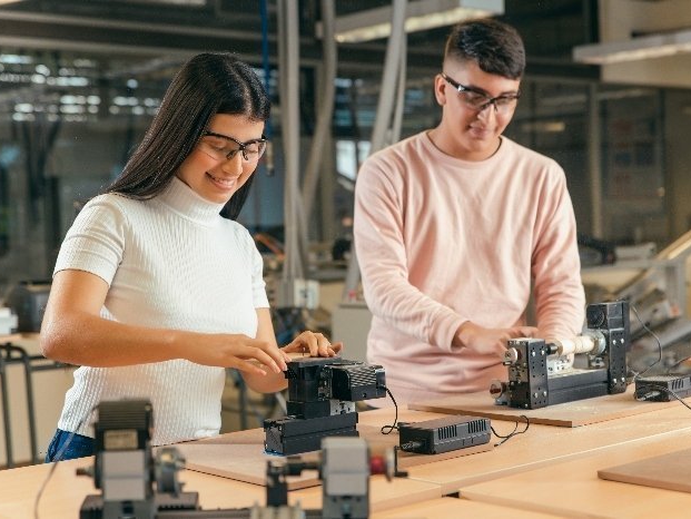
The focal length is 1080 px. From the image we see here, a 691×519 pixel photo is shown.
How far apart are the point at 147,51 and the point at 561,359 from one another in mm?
4468

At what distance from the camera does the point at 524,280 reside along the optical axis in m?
2.81

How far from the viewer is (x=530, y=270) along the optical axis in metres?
2.84

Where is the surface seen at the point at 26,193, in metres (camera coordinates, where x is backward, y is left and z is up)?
(-6.17, 1.82, 0.38)

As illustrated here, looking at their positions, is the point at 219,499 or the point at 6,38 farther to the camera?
the point at 6,38

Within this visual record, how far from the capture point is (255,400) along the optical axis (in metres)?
6.51

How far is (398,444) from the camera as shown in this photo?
205cm

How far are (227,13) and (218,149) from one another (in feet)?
15.7

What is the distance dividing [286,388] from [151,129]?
0.59 metres

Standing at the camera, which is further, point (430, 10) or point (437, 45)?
point (437, 45)

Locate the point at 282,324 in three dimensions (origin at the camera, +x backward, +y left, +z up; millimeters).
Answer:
(-5331, 312, -320)

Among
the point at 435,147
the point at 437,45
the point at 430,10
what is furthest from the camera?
the point at 437,45

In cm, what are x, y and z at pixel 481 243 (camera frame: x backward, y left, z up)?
(-277, -35, 4)

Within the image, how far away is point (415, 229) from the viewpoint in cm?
277

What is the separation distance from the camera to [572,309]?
2.79 metres

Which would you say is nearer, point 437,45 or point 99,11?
point 99,11

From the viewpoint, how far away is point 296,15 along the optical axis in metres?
5.21

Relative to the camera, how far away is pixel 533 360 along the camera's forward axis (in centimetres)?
244

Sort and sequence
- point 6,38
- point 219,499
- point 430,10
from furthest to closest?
point 6,38, point 430,10, point 219,499

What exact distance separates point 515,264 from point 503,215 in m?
0.13

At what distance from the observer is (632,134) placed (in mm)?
8502

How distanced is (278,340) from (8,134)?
209cm

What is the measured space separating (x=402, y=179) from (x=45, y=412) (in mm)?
3412
